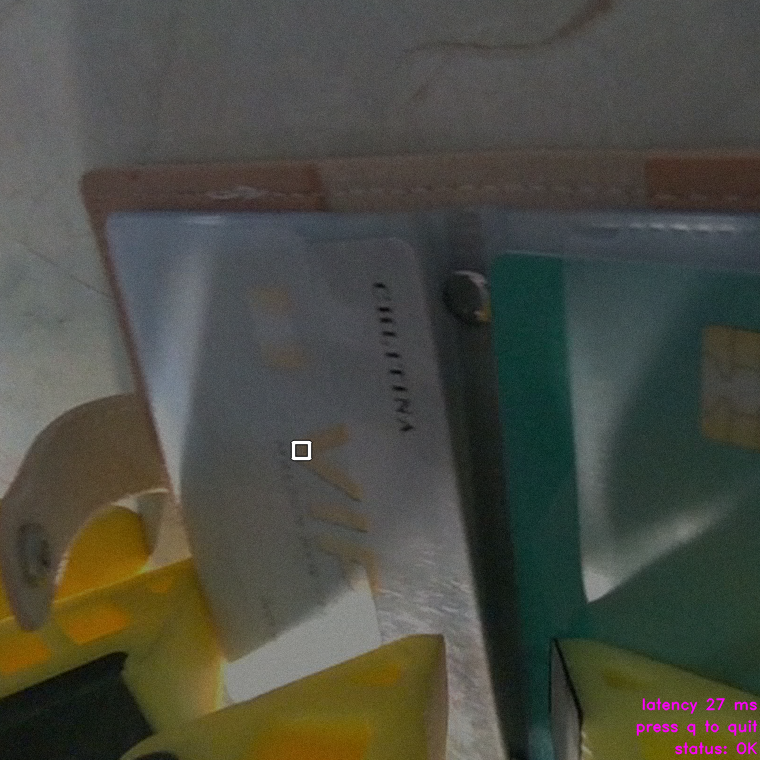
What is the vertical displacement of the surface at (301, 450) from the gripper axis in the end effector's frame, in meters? 0.02 m up
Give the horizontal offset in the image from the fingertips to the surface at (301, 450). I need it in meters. 0.03 m left
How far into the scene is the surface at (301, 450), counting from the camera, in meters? 0.10 m
